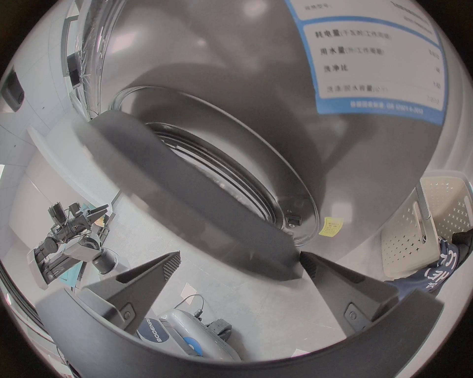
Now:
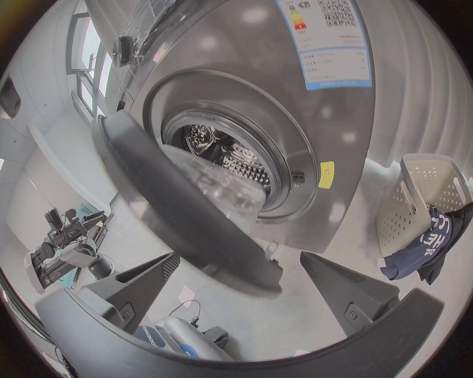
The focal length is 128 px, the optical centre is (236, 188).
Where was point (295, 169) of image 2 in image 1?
[290, 211]
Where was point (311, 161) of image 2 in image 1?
[312, 211]
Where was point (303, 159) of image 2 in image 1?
[301, 207]
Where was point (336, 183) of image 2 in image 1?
[342, 234]
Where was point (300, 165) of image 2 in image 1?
[296, 208]
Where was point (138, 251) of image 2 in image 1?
[139, 252]
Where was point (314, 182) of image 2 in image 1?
[314, 226]
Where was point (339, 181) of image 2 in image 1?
[346, 233]
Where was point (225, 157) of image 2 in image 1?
hidden
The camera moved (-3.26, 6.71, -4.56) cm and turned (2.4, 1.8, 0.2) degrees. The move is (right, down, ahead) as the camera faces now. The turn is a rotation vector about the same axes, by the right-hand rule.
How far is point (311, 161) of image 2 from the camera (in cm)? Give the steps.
Match in image 1: (312, 211)
Lens distortion: too large to triangulate
Depth ≈ 16.4 cm
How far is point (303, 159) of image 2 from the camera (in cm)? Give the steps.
Match in image 1: (301, 207)
Lens distortion: too large to triangulate
Depth ≈ 17.0 cm
